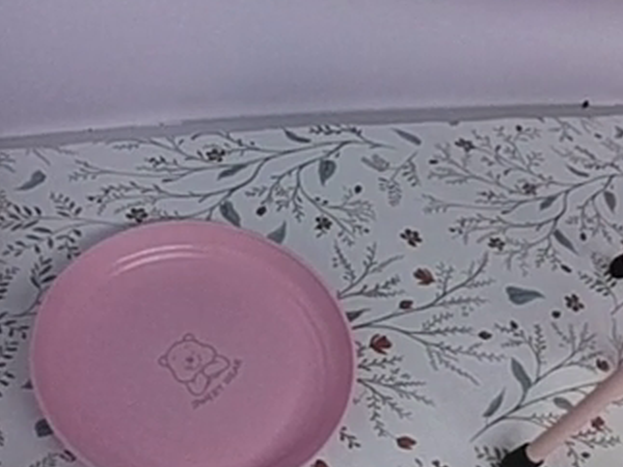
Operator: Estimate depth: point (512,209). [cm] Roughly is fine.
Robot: around 56 centimeters
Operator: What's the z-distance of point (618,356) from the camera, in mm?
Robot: around 467 millimeters
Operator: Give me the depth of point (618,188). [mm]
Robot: around 614 millimeters
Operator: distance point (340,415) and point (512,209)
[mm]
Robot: around 281 millimeters
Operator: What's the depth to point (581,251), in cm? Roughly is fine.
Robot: around 54 centimeters
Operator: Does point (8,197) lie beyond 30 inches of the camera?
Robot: no
